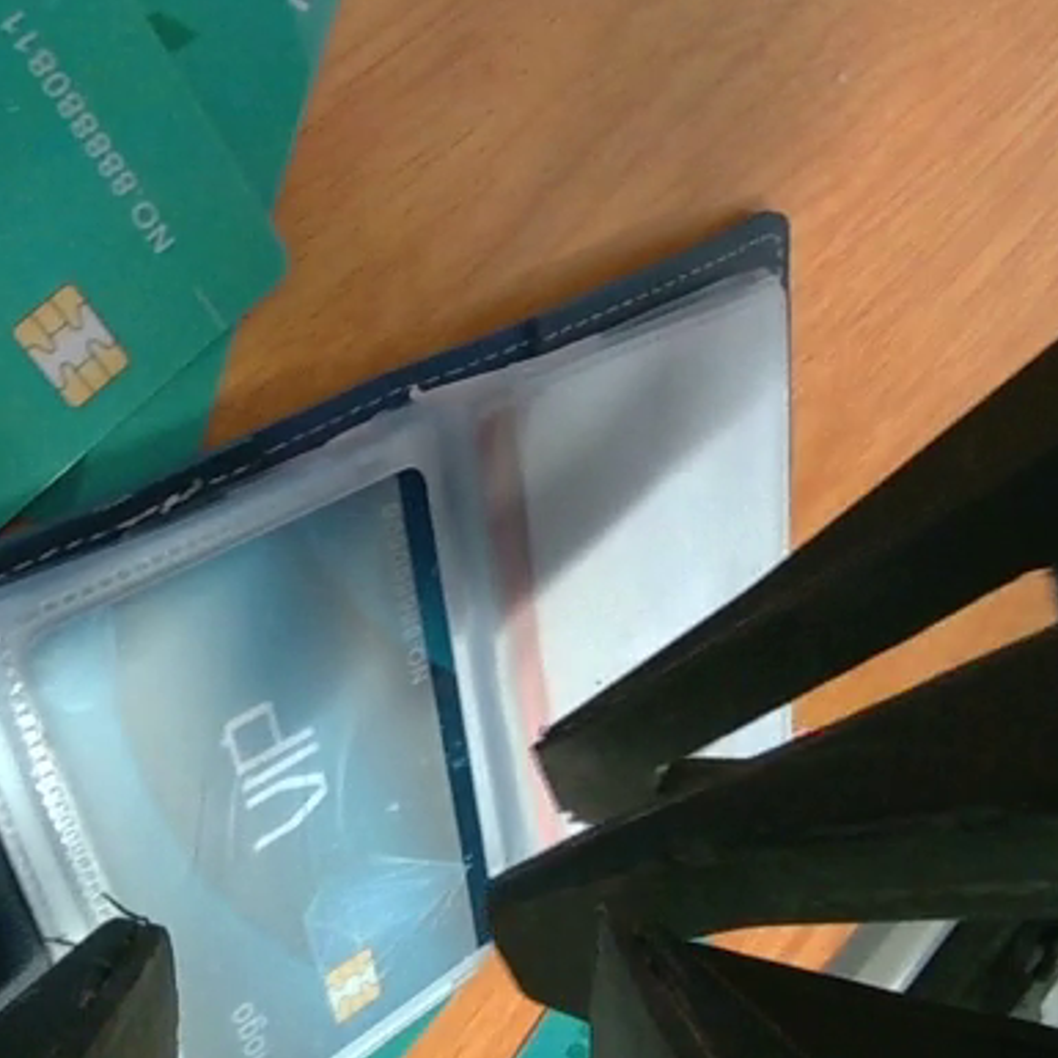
Input: The blue credit card at (x=254, y=721) width? Give it in m. Roughly is fine.
Output: approx. 0.05 m
